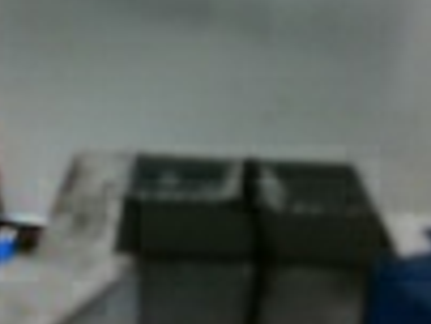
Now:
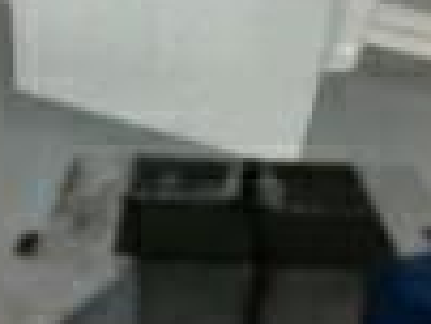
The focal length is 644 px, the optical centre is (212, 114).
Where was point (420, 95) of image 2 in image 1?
out of view
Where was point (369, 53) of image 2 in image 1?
out of view
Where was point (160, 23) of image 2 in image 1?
out of view
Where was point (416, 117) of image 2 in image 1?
out of view
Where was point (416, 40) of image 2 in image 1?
out of view
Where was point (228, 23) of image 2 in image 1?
out of view
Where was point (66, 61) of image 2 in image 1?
out of view
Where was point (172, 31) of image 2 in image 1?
out of view
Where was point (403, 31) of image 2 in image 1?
out of view
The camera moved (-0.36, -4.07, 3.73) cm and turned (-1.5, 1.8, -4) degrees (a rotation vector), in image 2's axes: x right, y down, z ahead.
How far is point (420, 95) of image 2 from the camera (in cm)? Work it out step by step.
Match in image 1: out of view, so can't triangulate
Depth ≈ 11.8 cm
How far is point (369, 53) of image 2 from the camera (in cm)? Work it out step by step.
Match in image 1: out of view, so can't triangulate
Depth ≈ 11.4 cm
